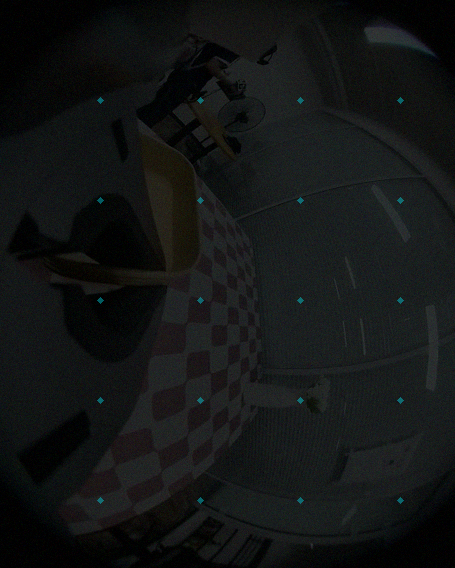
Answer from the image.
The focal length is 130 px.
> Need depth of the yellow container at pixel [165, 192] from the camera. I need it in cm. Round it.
13
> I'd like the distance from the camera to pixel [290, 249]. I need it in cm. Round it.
76
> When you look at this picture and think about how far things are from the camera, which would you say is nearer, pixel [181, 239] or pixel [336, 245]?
pixel [181, 239]
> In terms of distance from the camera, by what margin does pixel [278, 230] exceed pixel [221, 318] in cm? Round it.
42
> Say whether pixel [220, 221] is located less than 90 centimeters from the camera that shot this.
Yes
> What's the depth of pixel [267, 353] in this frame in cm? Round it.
67
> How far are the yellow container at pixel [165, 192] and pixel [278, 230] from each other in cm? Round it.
85
